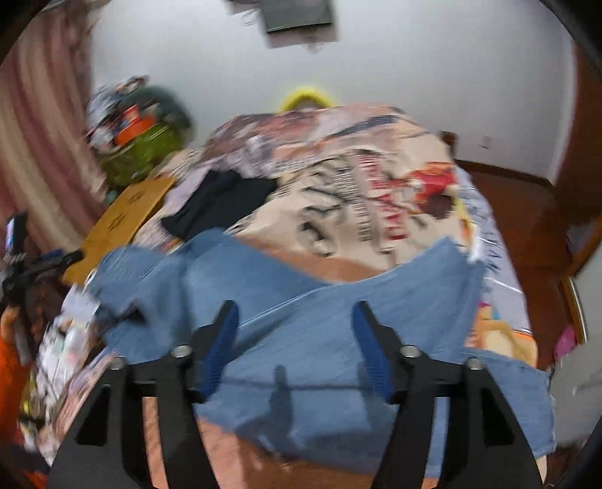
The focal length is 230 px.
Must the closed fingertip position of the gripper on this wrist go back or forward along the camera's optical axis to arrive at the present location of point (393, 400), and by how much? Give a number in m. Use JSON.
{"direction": "back", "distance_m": 0.070}

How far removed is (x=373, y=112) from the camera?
549mm

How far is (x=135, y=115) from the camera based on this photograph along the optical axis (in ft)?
3.555

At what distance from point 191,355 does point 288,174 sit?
589 mm

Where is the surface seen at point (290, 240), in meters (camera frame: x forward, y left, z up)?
(0.359, 0.005, 0.014)

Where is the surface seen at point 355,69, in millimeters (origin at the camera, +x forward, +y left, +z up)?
(1016, -357, 1051)

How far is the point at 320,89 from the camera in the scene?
116.4cm

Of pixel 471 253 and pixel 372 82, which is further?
pixel 372 82

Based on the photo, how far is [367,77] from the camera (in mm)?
1040

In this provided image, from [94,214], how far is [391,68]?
7.167ft

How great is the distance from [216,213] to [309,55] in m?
1.175

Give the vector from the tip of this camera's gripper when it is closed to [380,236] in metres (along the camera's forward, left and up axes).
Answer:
(0.216, -0.134, 0.057)

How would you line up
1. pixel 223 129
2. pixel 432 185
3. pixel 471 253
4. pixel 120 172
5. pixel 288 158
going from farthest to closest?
pixel 120 172, pixel 223 129, pixel 288 158, pixel 432 185, pixel 471 253

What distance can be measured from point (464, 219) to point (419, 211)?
0.306 feet

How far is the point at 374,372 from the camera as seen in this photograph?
76 millimetres

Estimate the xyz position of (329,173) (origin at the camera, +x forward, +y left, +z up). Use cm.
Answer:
(41.9, -6.7, 14.3)

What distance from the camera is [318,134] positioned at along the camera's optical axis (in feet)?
2.047

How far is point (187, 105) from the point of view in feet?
4.372

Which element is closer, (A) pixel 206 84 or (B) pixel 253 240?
(B) pixel 253 240

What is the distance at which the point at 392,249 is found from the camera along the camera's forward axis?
340 mm

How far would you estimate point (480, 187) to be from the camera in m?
1.153

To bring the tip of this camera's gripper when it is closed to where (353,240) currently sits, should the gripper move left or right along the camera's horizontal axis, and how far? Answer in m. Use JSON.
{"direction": "right", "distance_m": 0.091}

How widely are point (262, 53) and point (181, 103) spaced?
711mm

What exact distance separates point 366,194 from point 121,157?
1.639 m

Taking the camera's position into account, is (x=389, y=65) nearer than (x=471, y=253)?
No

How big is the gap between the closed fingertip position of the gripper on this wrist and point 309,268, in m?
0.199

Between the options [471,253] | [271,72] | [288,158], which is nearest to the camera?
[471,253]
